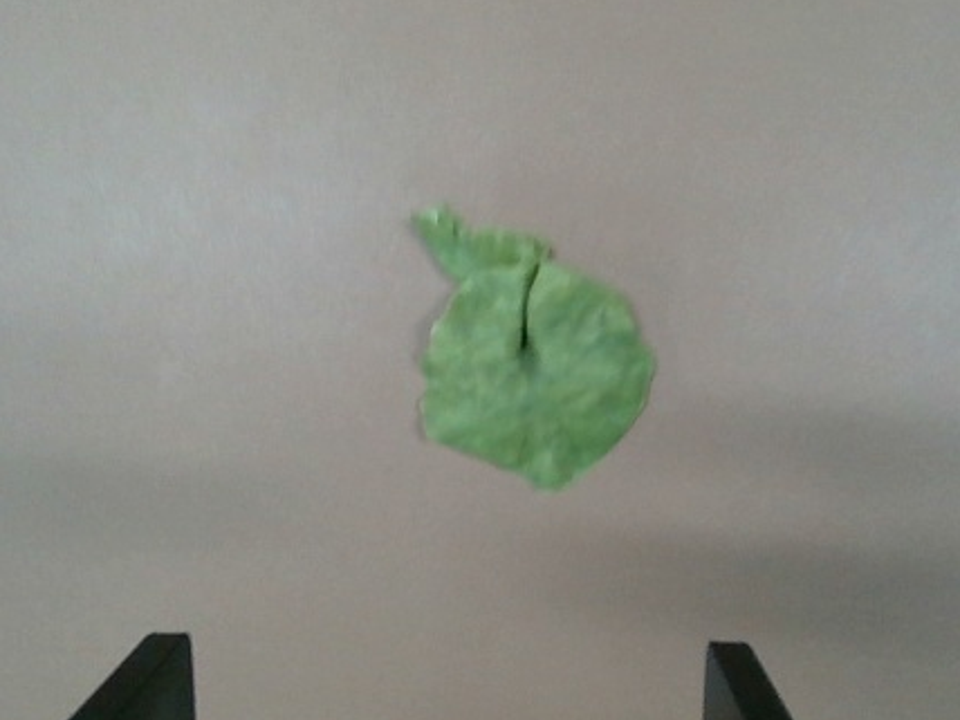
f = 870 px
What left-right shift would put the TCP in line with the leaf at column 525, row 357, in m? 0.020 meters to the right to line up with the leaf at column 525, row 357.
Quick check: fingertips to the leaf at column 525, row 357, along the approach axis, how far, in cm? 24.8 centimeters or so.
